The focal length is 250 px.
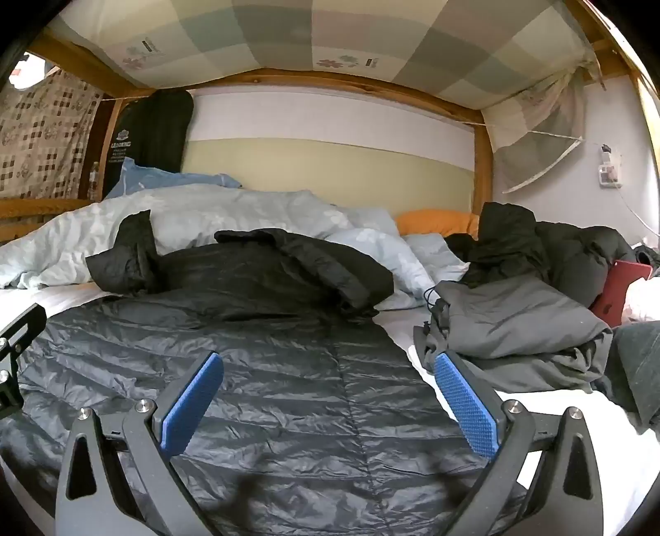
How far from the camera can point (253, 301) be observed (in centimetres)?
39.3

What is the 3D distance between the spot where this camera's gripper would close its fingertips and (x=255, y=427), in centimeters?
10.8

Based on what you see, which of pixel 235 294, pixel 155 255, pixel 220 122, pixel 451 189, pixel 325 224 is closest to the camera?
pixel 235 294

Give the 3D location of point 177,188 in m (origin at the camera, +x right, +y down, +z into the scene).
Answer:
(-0.517, -0.303, 0.702)

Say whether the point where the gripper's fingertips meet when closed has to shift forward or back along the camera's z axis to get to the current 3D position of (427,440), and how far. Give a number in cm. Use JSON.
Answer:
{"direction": "forward", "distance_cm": 3.2}

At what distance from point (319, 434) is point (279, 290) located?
11.71 inches

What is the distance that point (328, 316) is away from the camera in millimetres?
435

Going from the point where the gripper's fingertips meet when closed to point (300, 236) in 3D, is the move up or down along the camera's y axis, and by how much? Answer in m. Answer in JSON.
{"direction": "up", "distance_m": 0.123}

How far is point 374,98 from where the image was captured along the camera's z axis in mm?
960

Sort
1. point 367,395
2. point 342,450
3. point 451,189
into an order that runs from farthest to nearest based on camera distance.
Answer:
point 451,189, point 367,395, point 342,450

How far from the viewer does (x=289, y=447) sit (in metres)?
0.155

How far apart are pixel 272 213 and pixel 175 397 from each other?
747 mm

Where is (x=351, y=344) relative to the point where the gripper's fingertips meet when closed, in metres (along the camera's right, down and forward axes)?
(0.024, 0.052, 0.208)

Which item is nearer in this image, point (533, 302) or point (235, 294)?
point (533, 302)

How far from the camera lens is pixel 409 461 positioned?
0.143m

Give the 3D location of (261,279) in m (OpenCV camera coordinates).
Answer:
(-0.127, 0.001, 0.442)

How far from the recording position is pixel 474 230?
0.886m

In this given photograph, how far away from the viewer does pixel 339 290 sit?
1.451ft

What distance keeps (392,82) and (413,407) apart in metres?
1.192

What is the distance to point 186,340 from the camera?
0.268 m

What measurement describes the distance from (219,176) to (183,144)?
31.0 cm

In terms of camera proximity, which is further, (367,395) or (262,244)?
(262,244)

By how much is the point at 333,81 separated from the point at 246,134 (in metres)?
0.458

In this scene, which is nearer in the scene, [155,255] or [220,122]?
[155,255]

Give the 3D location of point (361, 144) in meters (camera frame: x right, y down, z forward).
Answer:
(0.130, -0.595, 1.019)

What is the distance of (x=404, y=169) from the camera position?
3.473 feet

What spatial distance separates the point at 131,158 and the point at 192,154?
33.7 centimetres
